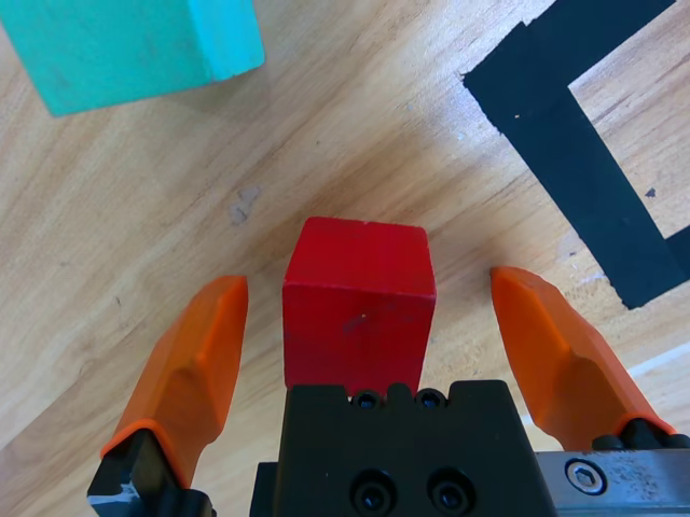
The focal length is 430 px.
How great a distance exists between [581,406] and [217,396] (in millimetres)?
87

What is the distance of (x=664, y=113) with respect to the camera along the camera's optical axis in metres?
0.12

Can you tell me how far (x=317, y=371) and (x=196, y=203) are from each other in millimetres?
71

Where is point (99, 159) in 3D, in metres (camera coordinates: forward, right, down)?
(0.139, -0.081, -0.034)

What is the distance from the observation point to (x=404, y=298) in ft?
0.35

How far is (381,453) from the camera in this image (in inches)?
2.53

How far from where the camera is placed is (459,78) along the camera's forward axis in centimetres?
11.7

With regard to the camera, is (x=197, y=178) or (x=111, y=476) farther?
(x=197, y=178)

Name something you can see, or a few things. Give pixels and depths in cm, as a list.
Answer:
- red cube (358, 296): 10.6 cm
- teal-green cube (129, 42): 8.1 cm

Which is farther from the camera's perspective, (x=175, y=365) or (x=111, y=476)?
(x=175, y=365)

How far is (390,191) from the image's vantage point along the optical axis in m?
0.14

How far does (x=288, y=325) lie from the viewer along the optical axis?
0.367 ft

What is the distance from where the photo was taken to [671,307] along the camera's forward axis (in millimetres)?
148

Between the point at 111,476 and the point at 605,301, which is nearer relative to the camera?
the point at 111,476

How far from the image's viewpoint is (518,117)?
4.75 inches

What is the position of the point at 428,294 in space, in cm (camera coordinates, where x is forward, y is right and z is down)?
(10.6, 2.1, 0.8)

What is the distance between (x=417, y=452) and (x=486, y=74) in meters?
0.10

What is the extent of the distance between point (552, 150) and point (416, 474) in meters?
0.10
